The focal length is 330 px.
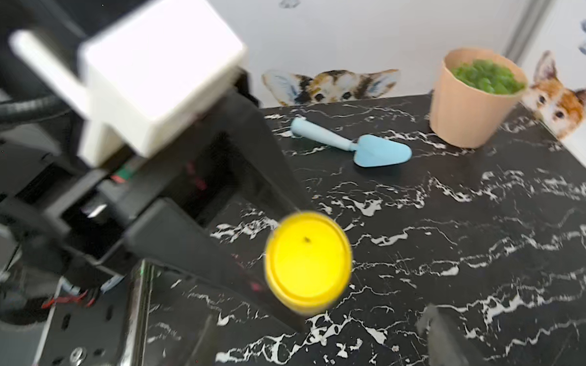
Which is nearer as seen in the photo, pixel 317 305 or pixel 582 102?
pixel 317 305

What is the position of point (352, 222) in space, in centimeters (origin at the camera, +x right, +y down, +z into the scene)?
(8.4, 4.9, 45.7)

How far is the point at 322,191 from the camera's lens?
0.488m

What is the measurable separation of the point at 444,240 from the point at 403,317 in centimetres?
11.9

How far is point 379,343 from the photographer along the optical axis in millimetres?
369

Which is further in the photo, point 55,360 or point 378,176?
point 378,176

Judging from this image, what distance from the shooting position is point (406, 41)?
596 millimetres

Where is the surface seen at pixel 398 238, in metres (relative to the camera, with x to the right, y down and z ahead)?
(0.145, 0.068, 0.444)

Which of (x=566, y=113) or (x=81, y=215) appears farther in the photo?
(x=566, y=113)

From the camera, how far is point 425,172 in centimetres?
51.1

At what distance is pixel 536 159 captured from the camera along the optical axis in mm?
534

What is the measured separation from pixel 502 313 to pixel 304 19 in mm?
490

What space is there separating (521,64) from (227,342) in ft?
2.647

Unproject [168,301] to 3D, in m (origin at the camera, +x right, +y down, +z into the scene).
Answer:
(-0.135, 0.119, 0.397)

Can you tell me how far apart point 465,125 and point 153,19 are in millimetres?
533

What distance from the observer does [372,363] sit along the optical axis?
358mm

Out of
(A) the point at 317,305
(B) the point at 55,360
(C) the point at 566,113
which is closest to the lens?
(A) the point at 317,305

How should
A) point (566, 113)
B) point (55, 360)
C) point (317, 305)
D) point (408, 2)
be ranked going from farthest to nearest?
1. point (566, 113)
2. point (408, 2)
3. point (55, 360)
4. point (317, 305)

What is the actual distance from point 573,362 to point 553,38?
0.527 m

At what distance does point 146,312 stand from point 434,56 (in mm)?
629

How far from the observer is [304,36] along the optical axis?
563 millimetres

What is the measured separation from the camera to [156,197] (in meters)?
0.135

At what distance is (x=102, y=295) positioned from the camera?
1.299 ft
